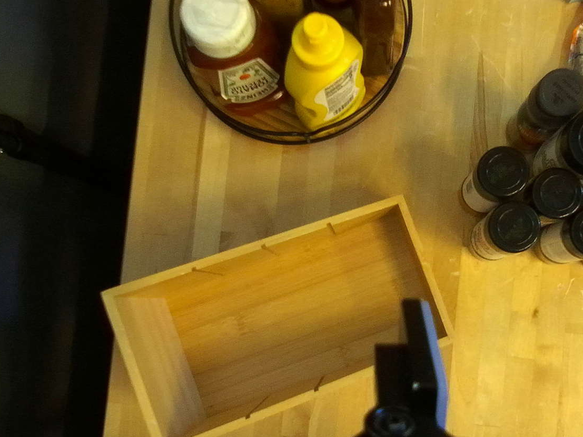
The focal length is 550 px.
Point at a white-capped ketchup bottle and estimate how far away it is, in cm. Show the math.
Location: (218, 51)
Opposite edges: (191, 62), (274, 32)
Apparent span = √((274 - 191)² + (62 - 32)²) = 88 px
Actual span ≈ 7.2 cm
Depth = focal length × actual span / apparent span = 550 × 7.2 / 88 = 45.0 cm
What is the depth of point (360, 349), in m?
0.568
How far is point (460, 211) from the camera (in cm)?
57.8
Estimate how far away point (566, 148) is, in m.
0.456
